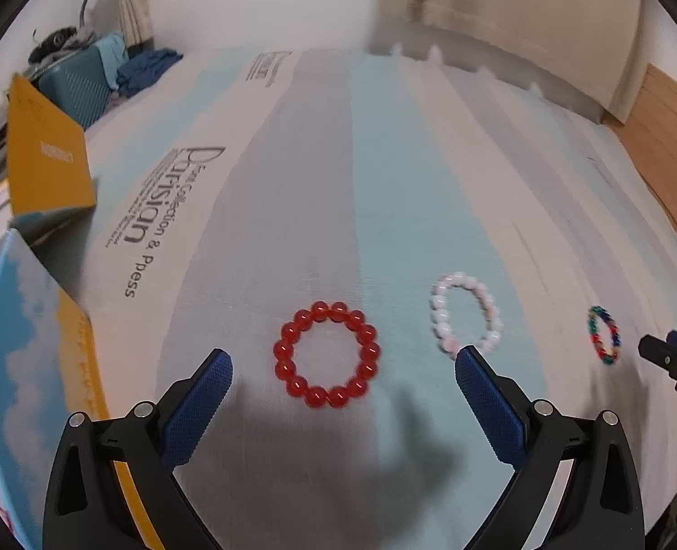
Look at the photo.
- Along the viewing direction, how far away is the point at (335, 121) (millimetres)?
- 413 millimetres
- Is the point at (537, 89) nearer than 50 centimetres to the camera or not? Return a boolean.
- False
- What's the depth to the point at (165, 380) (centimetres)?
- 15.6 centimetres
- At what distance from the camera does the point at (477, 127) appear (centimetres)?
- 47.5 centimetres
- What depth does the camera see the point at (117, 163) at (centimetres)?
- 32.9 centimetres
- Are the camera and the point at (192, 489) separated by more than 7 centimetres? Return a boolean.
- True
